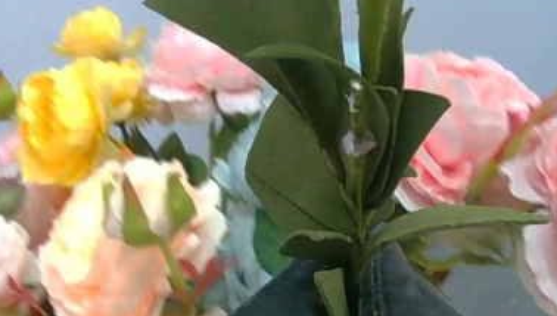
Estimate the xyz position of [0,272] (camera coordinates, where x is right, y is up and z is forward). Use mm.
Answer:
(-109, -45, 268)

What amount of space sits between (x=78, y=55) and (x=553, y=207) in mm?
354

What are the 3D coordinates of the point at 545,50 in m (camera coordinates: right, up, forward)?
(0.395, 0.158, 0.894)

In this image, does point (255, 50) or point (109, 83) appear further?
point (109, 83)

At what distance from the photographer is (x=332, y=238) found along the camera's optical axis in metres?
0.110

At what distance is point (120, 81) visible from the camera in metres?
0.382

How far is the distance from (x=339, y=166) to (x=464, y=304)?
2.263 ft

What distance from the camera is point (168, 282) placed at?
9.42 inches

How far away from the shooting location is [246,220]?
0.314 m

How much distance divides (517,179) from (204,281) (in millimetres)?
130

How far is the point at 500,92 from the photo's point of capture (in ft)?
0.654

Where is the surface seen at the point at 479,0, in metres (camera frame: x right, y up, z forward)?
(0.262, 0.204, 0.798)

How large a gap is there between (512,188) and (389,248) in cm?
7.0

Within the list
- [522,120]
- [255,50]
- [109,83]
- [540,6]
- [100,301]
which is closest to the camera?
[255,50]

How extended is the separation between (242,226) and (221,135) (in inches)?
3.07

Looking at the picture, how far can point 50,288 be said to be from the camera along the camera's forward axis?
24.4 cm

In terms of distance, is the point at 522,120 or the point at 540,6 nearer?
the point at 522,120

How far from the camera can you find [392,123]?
104 mm

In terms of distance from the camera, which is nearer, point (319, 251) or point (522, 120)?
point (319, 251)

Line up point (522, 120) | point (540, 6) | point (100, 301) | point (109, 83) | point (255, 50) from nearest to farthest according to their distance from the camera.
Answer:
point (255, 50), point (522, 120), point (100, 301), point (109, 83), point (540, 6)

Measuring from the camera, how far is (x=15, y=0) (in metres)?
0.569

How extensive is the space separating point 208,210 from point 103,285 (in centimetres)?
4.5

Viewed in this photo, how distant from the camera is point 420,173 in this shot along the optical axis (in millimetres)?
194
